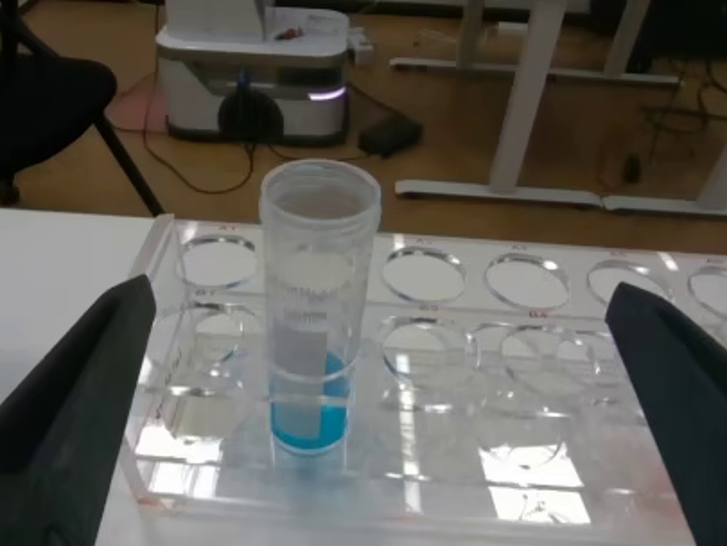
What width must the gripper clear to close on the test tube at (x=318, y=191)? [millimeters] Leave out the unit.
27

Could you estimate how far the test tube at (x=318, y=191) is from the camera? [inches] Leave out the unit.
5.9

